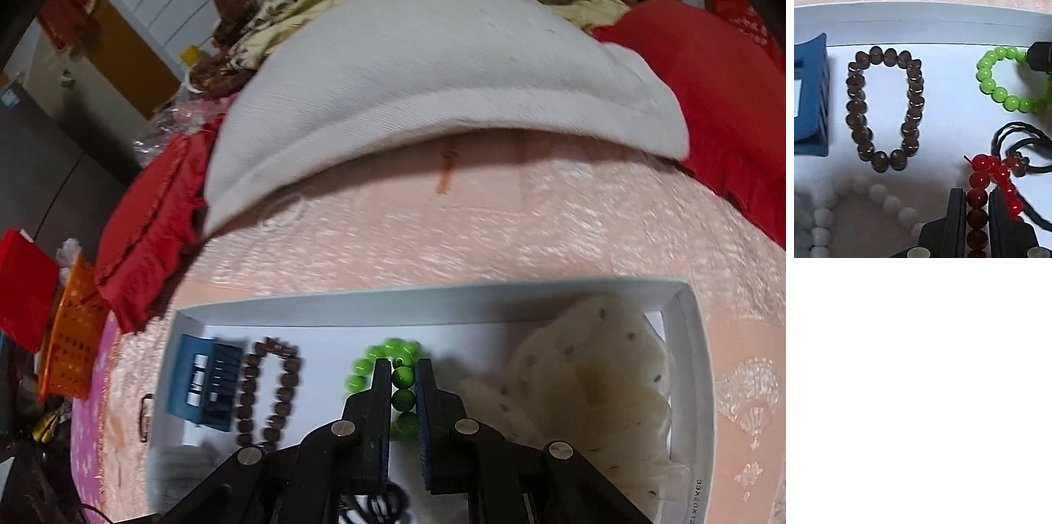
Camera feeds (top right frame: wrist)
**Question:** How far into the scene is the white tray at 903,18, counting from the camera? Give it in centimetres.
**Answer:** about 18.0 centimetres

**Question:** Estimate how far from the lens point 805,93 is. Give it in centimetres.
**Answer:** about 13.9 centimetres

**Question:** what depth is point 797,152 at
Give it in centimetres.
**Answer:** about 14.6 centimetres

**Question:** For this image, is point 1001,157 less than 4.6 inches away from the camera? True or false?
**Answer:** false

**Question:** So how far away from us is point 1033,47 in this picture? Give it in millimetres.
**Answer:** about 172 millimetres

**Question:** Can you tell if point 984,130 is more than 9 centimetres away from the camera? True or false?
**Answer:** true

